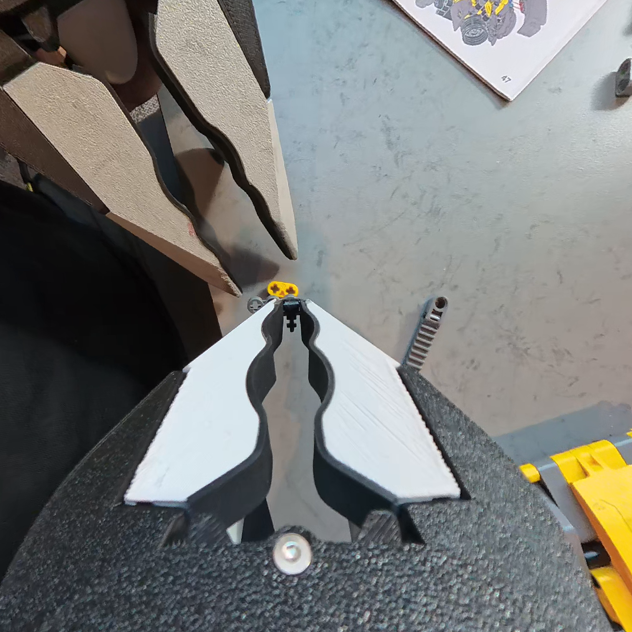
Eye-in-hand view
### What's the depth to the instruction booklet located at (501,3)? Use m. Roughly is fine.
approximately 0.18 m

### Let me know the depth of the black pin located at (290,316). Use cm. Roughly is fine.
approximately 15 cm

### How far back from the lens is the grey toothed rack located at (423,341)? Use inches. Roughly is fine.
approximately 7 in

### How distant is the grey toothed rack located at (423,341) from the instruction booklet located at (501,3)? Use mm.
approximately 170 mm

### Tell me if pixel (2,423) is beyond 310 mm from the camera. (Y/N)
N

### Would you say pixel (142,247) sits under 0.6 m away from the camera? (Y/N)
Y

